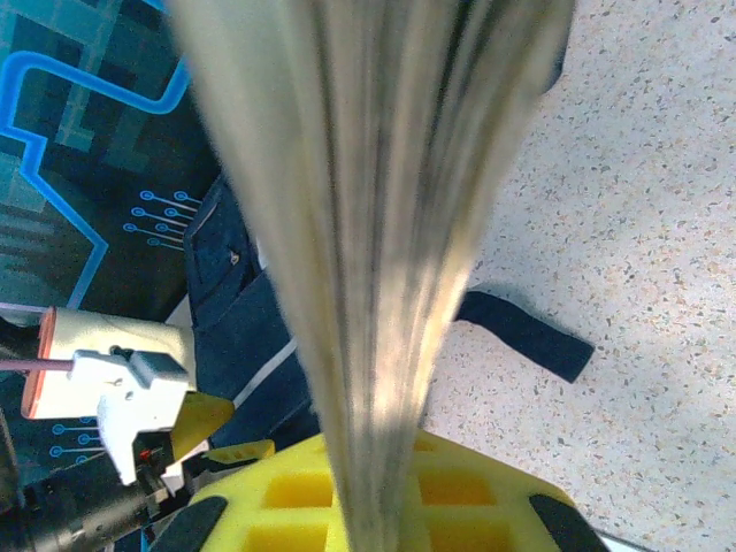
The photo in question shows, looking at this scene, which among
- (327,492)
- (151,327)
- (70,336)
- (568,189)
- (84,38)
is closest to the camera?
(327,492)

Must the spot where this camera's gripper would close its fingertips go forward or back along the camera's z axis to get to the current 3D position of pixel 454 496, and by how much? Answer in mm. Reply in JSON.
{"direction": "back", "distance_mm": 21}

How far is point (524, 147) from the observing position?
317mm

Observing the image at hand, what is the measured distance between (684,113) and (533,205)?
0.313 feet

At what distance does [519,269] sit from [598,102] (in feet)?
0.378

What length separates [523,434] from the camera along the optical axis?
0.278 meters

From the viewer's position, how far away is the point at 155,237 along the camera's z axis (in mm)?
676

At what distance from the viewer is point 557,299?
27.8 centimetres

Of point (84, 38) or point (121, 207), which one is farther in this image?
point (121, 207)

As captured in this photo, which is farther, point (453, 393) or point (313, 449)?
point (453, 393)

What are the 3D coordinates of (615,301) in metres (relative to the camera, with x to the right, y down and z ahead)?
(0.139, 0.012, 0.252)

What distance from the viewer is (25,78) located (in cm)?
45.0

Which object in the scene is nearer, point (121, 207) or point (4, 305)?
point (121, 207)

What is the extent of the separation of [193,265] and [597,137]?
1.537 feet

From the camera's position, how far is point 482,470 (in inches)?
2.74

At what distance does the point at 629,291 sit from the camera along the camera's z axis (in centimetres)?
24.8

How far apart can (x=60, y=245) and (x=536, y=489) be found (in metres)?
0.757

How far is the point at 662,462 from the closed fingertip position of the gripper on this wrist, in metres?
0.201

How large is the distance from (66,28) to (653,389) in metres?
0.557

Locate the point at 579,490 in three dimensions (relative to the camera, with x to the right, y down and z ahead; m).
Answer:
(0.116, 0.117, 0.248)

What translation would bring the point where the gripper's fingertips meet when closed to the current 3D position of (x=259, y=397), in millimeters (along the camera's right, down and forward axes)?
(-100, 70, 309)

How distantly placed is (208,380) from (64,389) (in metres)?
0.188

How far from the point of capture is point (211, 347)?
19.26 inches

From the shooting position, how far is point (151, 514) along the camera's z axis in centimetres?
27.5

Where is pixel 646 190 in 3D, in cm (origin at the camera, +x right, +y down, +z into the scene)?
(15.6, -5.1, 25.1)

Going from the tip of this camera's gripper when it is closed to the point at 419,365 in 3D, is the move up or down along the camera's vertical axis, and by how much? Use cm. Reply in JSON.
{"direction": "up", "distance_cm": 2.5}

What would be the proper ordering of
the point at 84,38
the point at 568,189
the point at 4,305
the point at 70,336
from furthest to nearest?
the point at 4,305 > the point at 70,336 > the point at 84,38 > the point at 568,189
